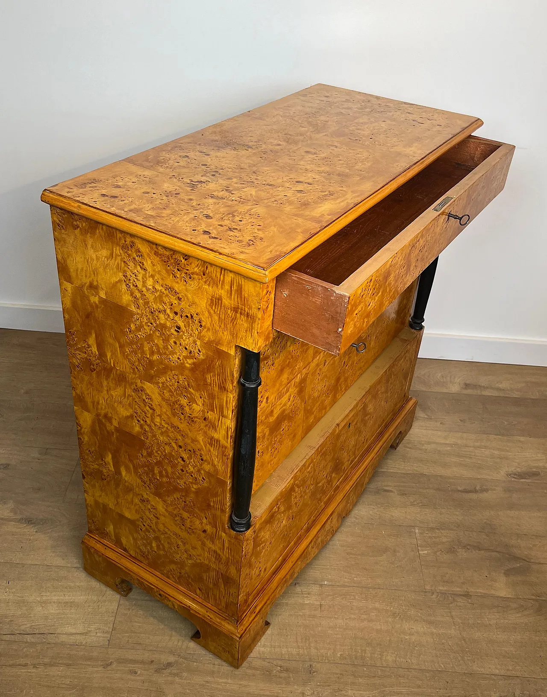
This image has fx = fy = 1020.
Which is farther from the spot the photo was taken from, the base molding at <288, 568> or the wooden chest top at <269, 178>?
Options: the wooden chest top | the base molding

the base molding

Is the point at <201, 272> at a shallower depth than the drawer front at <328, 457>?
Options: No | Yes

Yes

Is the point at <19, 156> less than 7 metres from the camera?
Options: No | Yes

Yes

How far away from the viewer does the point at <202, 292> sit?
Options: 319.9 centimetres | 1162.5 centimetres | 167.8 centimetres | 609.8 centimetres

167.8 centimetres

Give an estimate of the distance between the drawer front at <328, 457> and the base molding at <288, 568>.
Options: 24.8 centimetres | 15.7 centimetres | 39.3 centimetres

24.8 centimetres

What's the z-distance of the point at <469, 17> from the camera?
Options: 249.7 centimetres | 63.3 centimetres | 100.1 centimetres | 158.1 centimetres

249.7 centimetres

